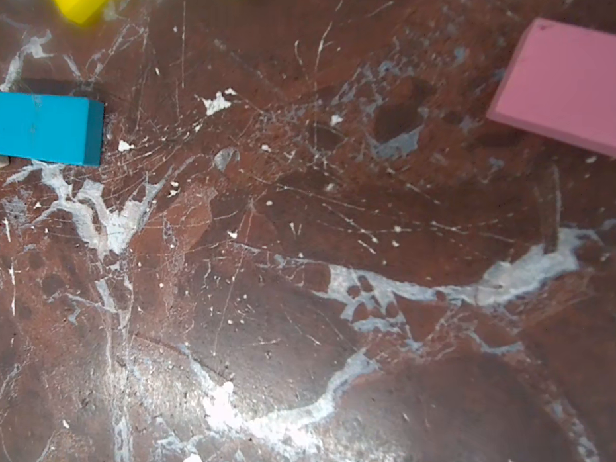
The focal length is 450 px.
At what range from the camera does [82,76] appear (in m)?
0.204

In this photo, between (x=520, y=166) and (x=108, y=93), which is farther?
(x=108, y=93)

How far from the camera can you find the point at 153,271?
205 millimetres

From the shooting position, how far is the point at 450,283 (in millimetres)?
187

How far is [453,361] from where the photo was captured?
189 millimetres

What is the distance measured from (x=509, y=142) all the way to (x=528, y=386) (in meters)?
0.083

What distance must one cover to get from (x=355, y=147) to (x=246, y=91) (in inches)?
2.03

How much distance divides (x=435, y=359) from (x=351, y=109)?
97 millimetres

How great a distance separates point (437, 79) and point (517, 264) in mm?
69

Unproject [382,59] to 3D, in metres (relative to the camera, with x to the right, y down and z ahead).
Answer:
(0.026, -0.061, 0.185)

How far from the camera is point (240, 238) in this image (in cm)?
19.8

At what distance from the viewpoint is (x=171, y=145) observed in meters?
0.200

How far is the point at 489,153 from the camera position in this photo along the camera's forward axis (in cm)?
18.3

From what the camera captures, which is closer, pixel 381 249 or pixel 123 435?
pixel 381 249

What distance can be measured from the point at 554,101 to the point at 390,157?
0.167ft

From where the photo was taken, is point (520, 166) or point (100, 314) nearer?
point (520, 166)

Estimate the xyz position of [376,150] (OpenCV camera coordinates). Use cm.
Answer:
(2.4, -2.9, 18.8)

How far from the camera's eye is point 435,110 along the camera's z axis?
0.603 ft

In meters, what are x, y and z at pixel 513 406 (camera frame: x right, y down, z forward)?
(0.072, 0.060, 0.187)

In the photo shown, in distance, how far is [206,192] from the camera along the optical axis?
19.9 centimetres

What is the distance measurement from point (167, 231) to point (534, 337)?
150mm
